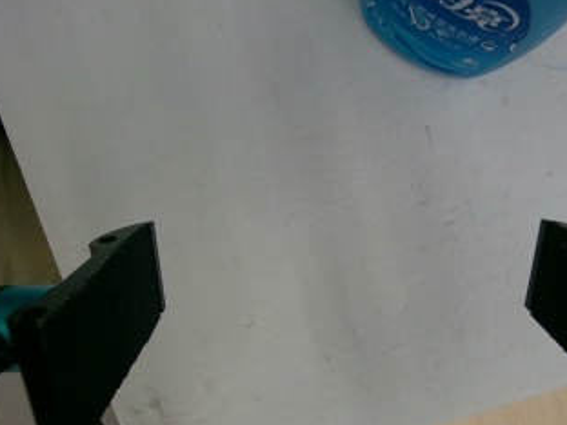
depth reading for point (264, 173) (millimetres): 236
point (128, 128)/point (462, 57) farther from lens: point (128, 128)
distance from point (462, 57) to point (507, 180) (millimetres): 84
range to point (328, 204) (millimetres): 236
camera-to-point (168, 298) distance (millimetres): 244
